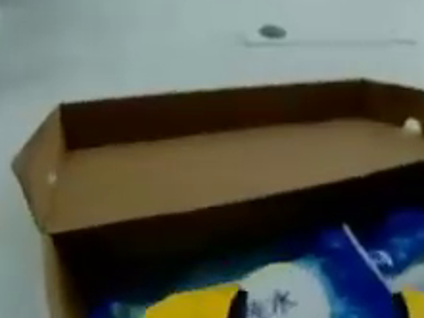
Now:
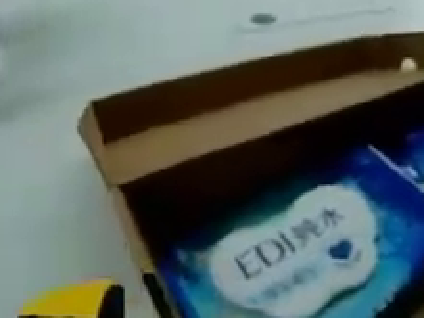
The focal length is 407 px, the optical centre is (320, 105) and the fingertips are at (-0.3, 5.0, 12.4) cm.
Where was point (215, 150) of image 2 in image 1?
[167, 211]
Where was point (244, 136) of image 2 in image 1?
[203, 200]
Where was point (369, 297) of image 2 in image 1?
out of view
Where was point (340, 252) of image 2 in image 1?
out of view
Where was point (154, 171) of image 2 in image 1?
[94, 225]
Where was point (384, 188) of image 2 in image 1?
[349, 279]
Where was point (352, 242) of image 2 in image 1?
out of view
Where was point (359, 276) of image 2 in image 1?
out of view
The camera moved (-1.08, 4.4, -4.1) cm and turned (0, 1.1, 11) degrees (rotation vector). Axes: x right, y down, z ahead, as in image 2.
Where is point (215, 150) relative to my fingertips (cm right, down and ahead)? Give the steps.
In image 1: (167, 211)
Lens distortion: too large to triangulate
Estimated depth ≈ 23.3 cm
Right of the camera ≈ -6.2 cm
Down from the camera ≈ 2.7 cm
Offset = (right, down, depth) − fingertips = (-6.2, 2.7, 23.3) − (-0.3, 5.0, 12.4) = (-5.9, -2.3, 10.9) cm
Would closing now pinch that exact spot? no
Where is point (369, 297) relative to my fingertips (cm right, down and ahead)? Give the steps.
In image 1: out of view, so can't triangulate
Estimated depth ≈ 21.7 cm
Right of the camera ≈ 2.8 cm
Down from the camera ≈ 11.2 cm
Offset = (right, down, depth) − fingertips = (2.8, 11.2, 21.7) − (-0.3, 5.0, 12.4) = (3.1, 6.2, 9.3) cm
Would closing now pinch that exact spot? no
